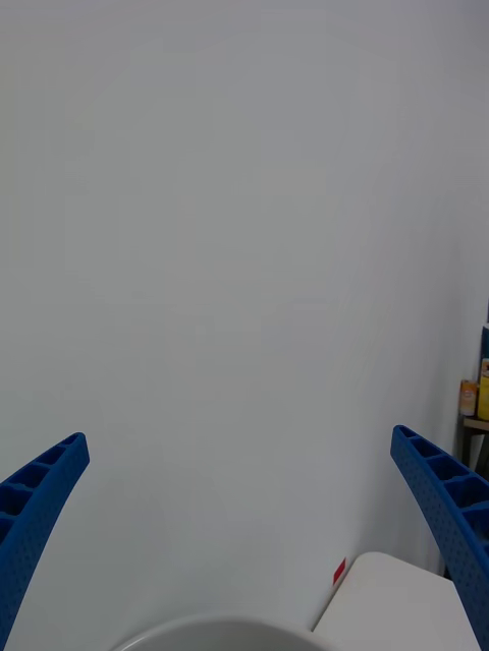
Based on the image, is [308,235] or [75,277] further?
[308,235]

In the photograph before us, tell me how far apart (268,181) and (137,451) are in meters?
0.254

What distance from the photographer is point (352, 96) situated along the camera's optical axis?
19.56 inches

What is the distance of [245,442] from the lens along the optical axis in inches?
14.11

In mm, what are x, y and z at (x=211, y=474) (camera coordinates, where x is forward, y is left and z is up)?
(322, 26, -118)

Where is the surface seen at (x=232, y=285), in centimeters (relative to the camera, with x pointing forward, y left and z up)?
(33.2, 0.9, 3.5)

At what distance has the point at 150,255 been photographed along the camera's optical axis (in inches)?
10.20

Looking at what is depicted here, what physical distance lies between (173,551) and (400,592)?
430 mm

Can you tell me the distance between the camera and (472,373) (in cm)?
172.5

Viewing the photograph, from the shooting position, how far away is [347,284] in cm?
53.0

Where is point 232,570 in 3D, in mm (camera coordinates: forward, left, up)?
(359, 10, -219)

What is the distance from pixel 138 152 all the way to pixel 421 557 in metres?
1.274

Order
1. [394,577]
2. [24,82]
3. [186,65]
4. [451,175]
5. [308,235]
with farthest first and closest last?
[451,175], [394,577], [308,235], [186,65], [24,82]

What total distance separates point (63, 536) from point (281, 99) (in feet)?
1.264

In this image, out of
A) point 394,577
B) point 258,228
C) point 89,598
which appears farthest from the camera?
point 394,577

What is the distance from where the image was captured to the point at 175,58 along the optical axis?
0.863 feet

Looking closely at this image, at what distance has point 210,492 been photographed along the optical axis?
0.322 metres

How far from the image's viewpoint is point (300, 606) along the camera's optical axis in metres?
0.486

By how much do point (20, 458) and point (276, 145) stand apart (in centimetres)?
32.2

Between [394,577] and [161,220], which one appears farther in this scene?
[394,577]

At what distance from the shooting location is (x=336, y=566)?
1.892 feet

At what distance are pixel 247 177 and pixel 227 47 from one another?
95 millimetres

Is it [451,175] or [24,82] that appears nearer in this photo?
[24,82]
